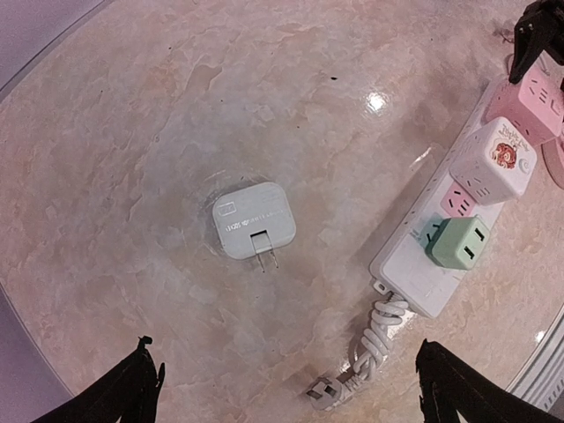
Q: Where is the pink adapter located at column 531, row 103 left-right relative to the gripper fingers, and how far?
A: right: 22.3 centimetres
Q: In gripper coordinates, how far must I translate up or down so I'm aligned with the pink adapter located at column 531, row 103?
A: up: 8.4 centimetres
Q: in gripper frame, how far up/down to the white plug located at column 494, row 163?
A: up: 3.0 centimetres
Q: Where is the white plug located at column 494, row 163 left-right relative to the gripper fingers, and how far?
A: right: 17.0 centimetres
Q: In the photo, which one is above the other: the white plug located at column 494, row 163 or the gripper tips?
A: the white plug located at column 494, row 163
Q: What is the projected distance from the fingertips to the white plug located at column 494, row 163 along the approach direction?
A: 14.1 centimetres
